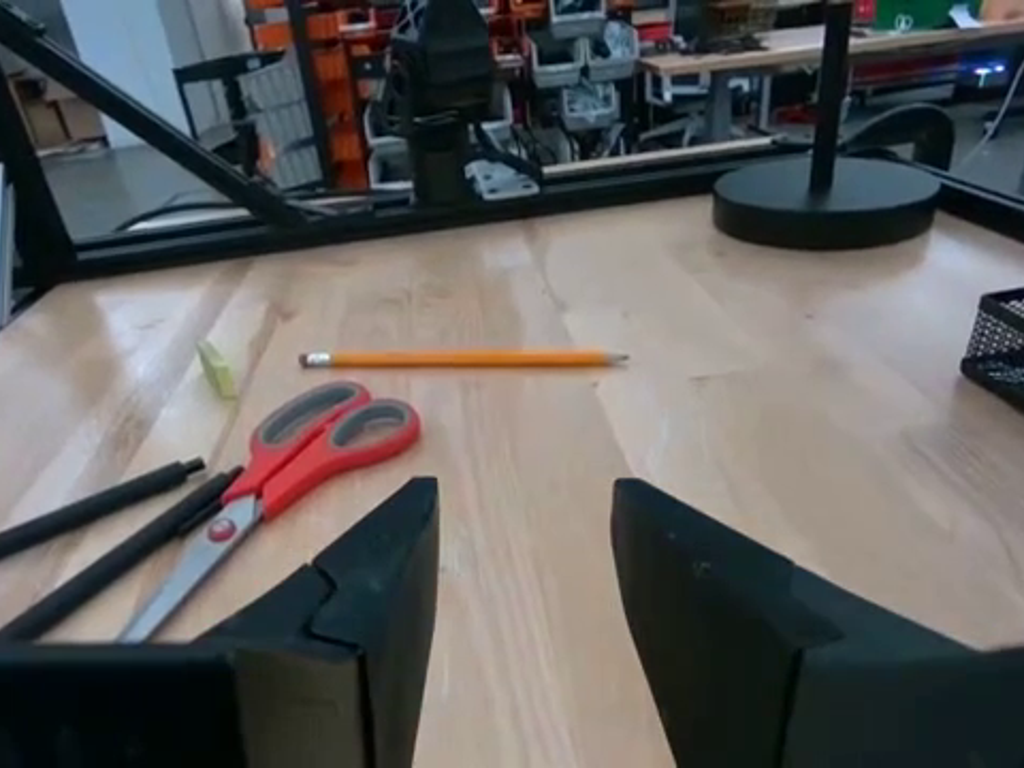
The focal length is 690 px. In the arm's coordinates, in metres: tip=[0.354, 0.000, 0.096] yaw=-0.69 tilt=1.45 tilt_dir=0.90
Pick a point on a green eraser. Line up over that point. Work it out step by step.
Green eraser: pixel (210, 359)
Going straight down, the gripper lands: below the picture
Error right in the picture: about -0.164 m
Error up in the picture: about 0.264 m
Picture right, in the arm's axes = (cos(yaw), sin(yaw)) = (cos(-0.69), sin(-0.69)) = (0.771, -0.637)
Picture up, in the arm's axes = (-sin(yaw), cos(yaw)) = (0.637, 0.771)
Move = error right * picture right + error up * picture up = -0.164 * (0.771, -0.637) + 0.264 * (0.637, 0.771) = (0.042, 0.308) m
Goal = tip + move = (0.354, 0.000) + (0.042, 0.308) = (0.396, 0.308) m
Length of the move = sqrt(0.042^2 + 0.308^2) = 0.311 m
Already lined up (within 0.02 m)? 0.311 >= 0.02, so no
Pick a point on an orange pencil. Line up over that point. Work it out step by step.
Orange pencil: pixel (423, 359)
Going straight down, the gripper lands: below the picture
Error right in the picture: about -0.044 m
Error up in the picture: about 0.264 m
Picture right, in the arm's axes = (cos(yaw), sin(yaw)) = (cos(-0.69), sin(-0.69)) = (0.771, -0.637)
Picture up, in the arm's axes = (-sin(yaw), cos(yaw)) = (0.637, 0.771)
Move = error right * picture right + error up * picture up = -0.044 * (0.771, -0.637) + 0.264 * (0.637, 0.771) = (0.134, 0.232) m
Goal = tip + move = (0.354, 0.000) + (0.134, 0.232) = (0.488, 0.232) m
Length of the move = sqrt(0.134^2 + 0.232^2) = 0.268 m
Already lined up (within 0.02 m)? 0.268 >= 0.02, so no
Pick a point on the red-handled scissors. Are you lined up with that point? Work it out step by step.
Red-handled scissors: pixel (333, 429)
Going straight down, the gripper lands: below the picture
Error right in the picture: about -0.083 m
Error up in the picture: about 0.191 m
Picture right, in the arm's axes = (cos(yaw), sin(yaw)) = (cos(-0.69), sin(-0.69)) = (0.771, -0.637)
Picture up, in the arm's axes = (-sin(yaw), cos(yaw)) = (0.637, 0.771)
Move = error right * picture right + error up * picture up = -0.083 * (0.771, -0.637) + 0.191 * (0.637, 0.771) = (0.058, 0.200) m
Goal = tip + move = (0.354, 0.000) + (0.058, 0.200) = (0.412, 0.200) m
Length of the move = sqrt(0.058^2 + 0.200^2) = 0.208 m
Lined up (within 0.02 m)? 0.208 >= 0.02, so no
